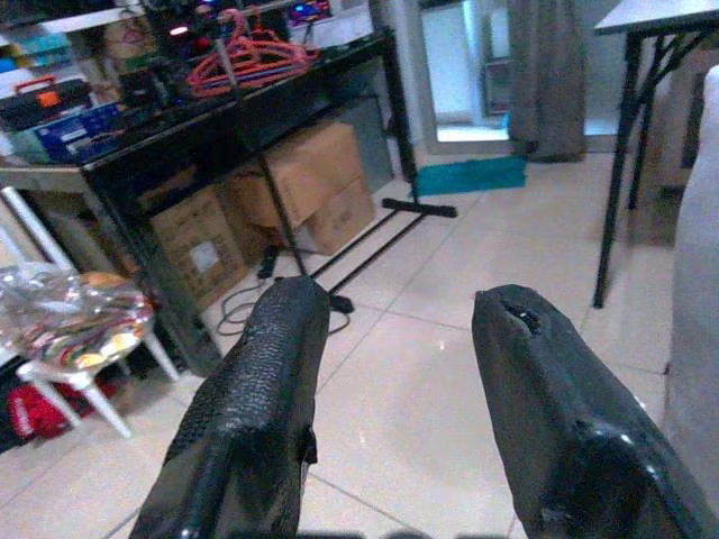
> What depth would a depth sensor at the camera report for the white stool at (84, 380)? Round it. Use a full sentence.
From where the picture was taken, the white stool at (84, 380) is about 43in away.
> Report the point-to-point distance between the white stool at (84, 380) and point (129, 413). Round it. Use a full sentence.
As the crow flies, the white stool at (84, 380) to point (129, 413) is 9in.
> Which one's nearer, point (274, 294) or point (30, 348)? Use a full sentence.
Of point (274, 294) and point (30, 348), nearest the camera position is point (274, 294).
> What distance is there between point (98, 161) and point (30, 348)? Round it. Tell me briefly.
Straight-line distance, point (98, 161) to point (30, 348): 18in.
